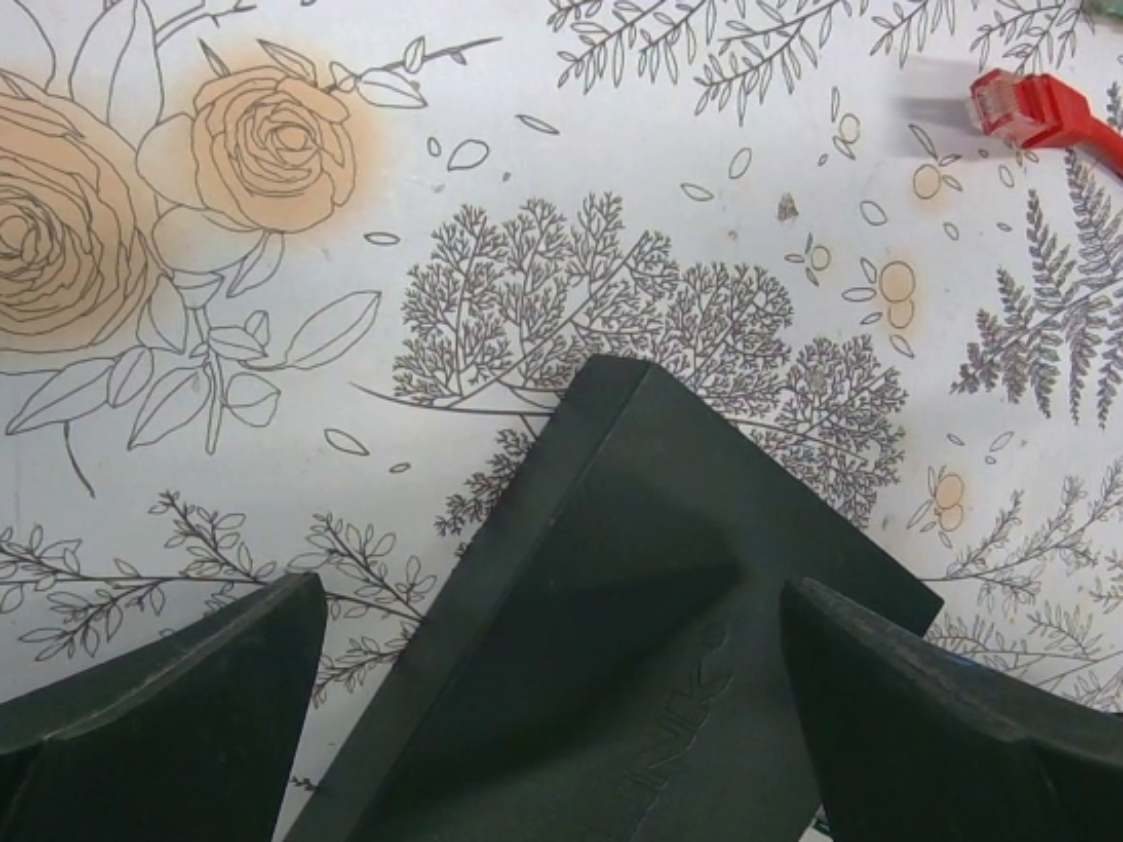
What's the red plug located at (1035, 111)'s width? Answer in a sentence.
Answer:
The real-world width of the red plug located at (1035, 111) is close to 2.6 cm.
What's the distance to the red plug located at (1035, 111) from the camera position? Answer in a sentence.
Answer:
The camera's distance to the red plug located at (1035, 111) comes out to 17.1 cm.
